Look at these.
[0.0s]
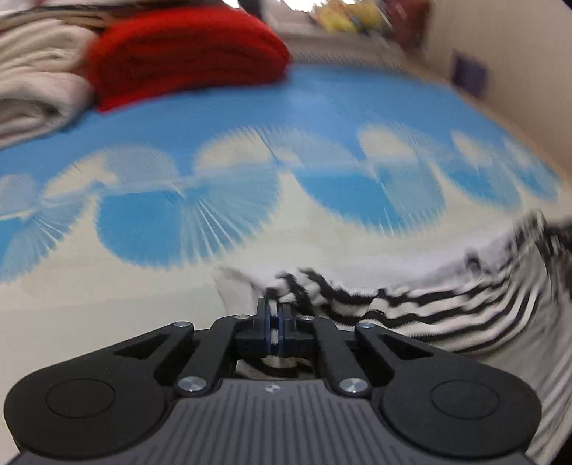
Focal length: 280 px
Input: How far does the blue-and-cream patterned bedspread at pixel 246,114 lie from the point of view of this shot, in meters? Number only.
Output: 0.550
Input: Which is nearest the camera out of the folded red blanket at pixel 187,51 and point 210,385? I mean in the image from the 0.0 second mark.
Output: point 210,385
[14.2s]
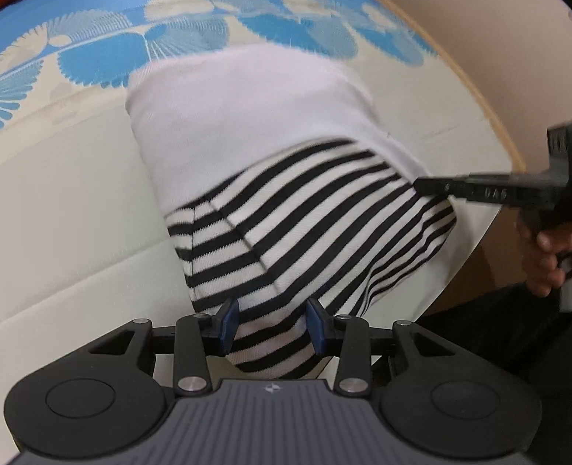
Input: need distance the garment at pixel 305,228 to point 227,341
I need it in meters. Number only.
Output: 0.090
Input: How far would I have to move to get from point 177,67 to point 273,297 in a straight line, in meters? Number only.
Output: 0.173
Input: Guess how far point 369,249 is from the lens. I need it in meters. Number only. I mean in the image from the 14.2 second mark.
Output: 0.184
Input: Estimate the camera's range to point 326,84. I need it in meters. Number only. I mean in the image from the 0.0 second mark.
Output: 0.740
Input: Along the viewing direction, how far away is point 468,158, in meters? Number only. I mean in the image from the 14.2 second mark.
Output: 0.437
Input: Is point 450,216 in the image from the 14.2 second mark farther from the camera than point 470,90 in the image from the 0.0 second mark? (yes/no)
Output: no
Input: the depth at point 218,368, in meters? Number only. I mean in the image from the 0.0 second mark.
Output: 0.066
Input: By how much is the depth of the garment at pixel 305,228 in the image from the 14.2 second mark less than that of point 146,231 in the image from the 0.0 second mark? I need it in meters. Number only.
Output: 0.136
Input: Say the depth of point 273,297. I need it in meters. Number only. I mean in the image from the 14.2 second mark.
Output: 0.153
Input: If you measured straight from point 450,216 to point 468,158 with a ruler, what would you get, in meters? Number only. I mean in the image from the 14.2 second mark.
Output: 0.293
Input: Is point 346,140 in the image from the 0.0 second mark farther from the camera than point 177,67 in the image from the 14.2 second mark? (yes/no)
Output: yes
